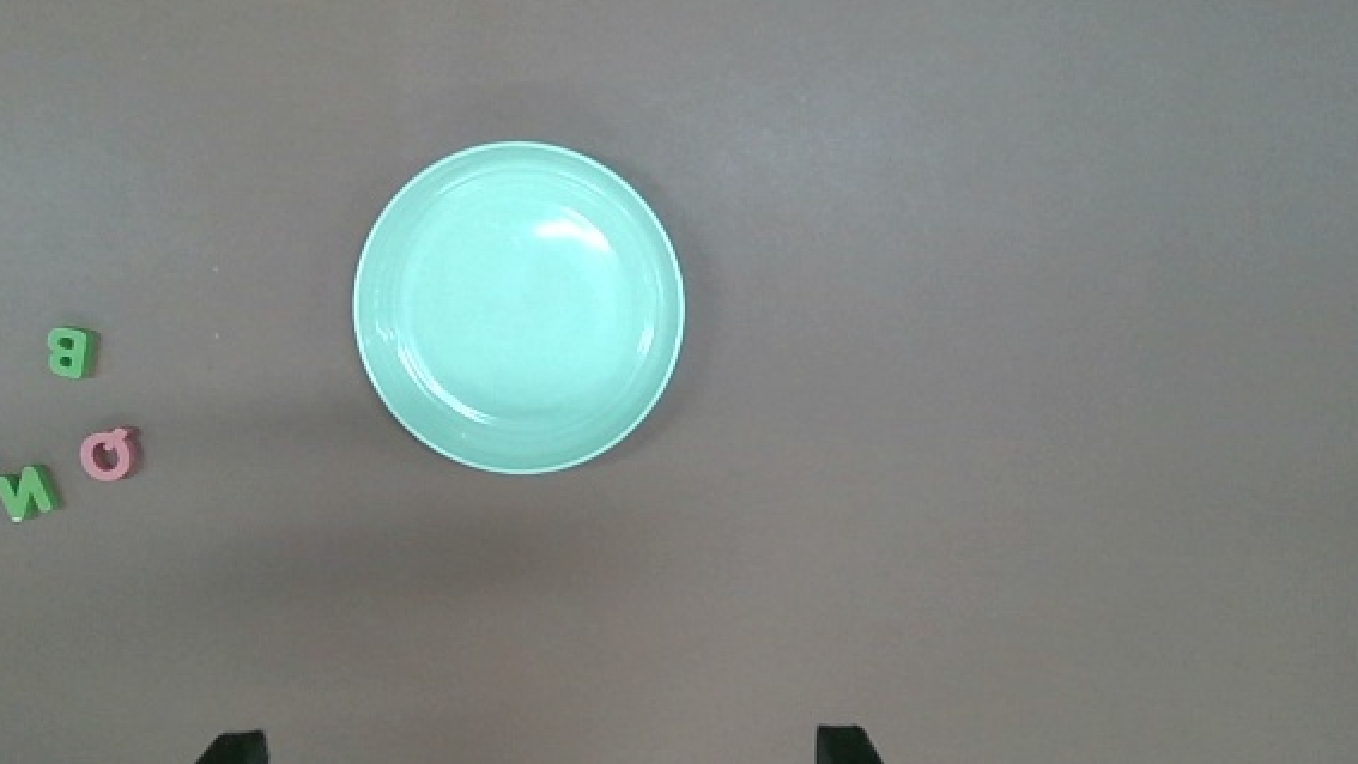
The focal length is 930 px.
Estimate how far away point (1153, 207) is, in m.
0.558
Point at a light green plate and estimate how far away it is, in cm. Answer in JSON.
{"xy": [516, 283], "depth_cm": 57.3}
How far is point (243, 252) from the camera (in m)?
0.578
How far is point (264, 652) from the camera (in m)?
0.619
